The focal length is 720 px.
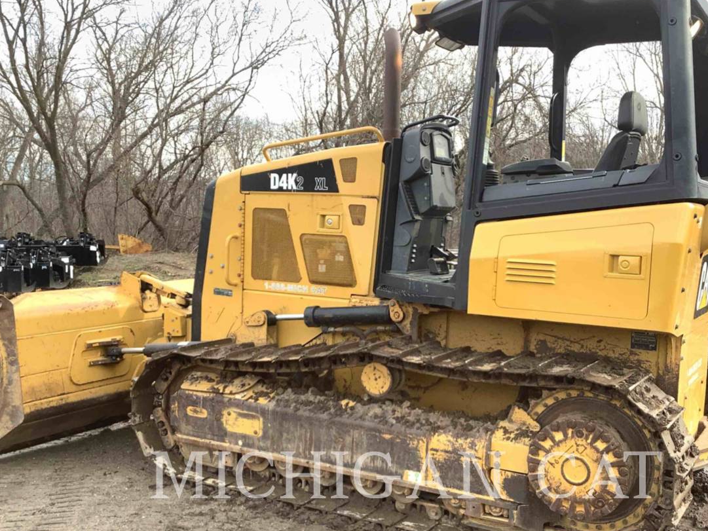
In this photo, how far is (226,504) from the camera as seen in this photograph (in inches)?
183

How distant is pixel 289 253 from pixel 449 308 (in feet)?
4.56

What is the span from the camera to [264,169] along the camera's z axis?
501 centimetres

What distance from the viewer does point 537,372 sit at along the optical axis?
3.49 m

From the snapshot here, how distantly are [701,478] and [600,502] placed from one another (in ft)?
6.37

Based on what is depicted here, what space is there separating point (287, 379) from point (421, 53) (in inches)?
466

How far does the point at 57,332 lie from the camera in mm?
5435

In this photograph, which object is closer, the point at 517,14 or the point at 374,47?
the point at 517,14

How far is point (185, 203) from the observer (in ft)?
84.5

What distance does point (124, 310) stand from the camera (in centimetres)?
583

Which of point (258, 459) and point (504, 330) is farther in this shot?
point (258, 459)

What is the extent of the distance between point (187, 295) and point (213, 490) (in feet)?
5.94

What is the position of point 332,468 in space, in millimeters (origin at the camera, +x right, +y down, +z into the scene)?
(-129, 1224, 4284)

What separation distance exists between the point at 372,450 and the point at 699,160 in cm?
261

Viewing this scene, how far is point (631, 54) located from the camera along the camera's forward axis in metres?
5.56

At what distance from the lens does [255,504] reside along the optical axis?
462 cm

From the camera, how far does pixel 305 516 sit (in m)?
4.40

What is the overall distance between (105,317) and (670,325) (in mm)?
4251

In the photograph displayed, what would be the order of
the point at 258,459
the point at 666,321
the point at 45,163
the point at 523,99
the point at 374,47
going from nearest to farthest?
the point at 666,321 < the point at 258,459 < the point at 523,99 < the point at 374,47 < the point at 45,163

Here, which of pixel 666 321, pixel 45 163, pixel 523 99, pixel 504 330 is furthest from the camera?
pixel 45 163

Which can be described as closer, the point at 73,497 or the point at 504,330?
the point at 504,330

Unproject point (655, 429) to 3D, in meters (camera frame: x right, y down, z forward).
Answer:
(1.39, 0.76, 3.21)

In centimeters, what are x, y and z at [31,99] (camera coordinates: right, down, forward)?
(-1040, -536, 2391)
